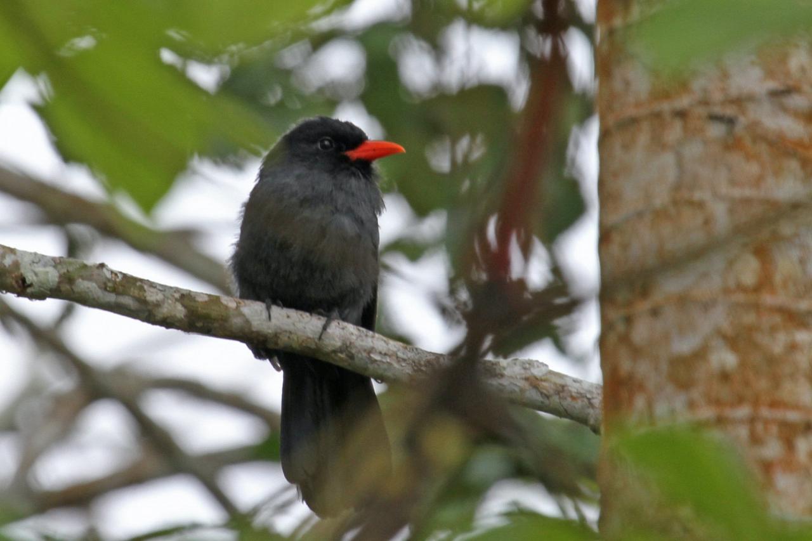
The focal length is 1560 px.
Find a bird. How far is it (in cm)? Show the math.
Position in the image: (331, 282)
Endpoints: (309, 119), (335, 512)
Size in pixels = √((335 − 309)² + (512 − 119)²) = 394 px
Physical size ≈ 23.5 cm
Depth = focal length × physical size / size in pixels = 1560 × 23.5 / 394 = 93.0 cm
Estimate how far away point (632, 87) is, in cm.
52.9
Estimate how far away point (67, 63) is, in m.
0.453
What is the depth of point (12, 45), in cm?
45.7
